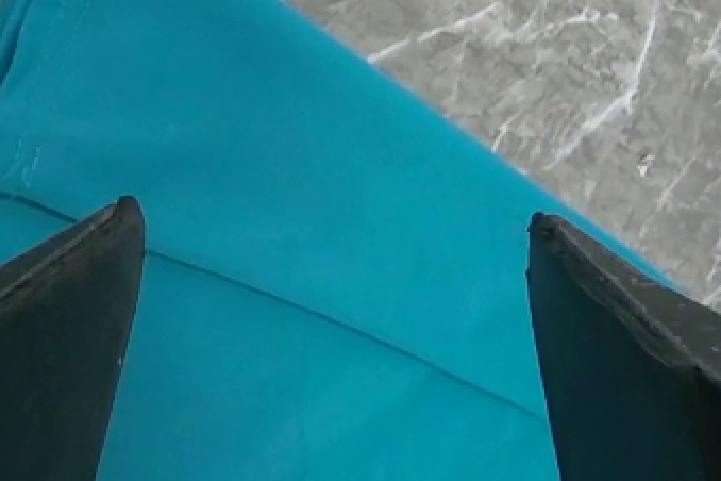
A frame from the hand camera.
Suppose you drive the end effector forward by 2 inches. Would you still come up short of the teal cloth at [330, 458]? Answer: no
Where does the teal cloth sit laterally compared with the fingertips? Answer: left 0.4 inches
